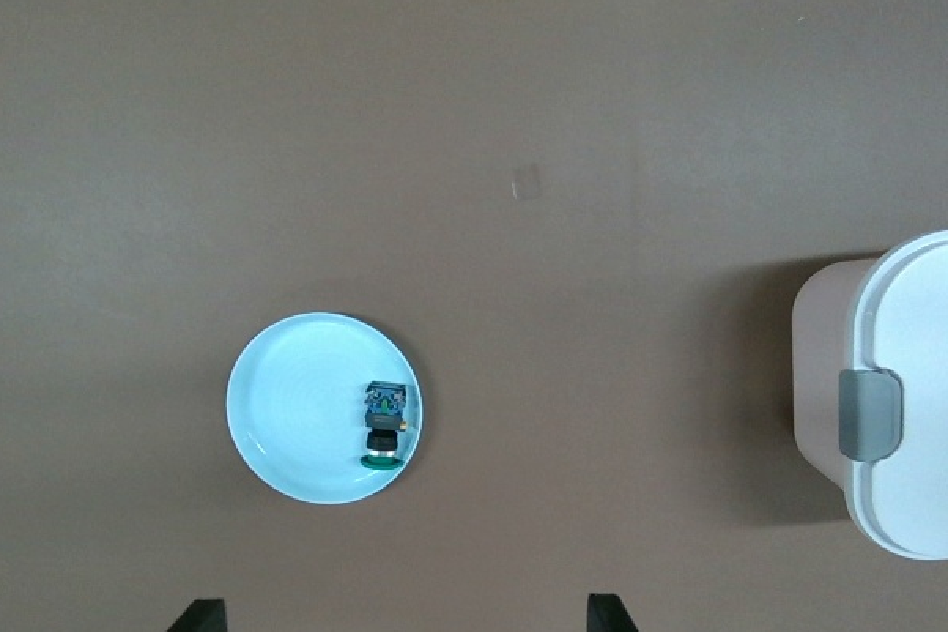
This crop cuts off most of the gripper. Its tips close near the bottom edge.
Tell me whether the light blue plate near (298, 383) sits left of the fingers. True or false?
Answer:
true
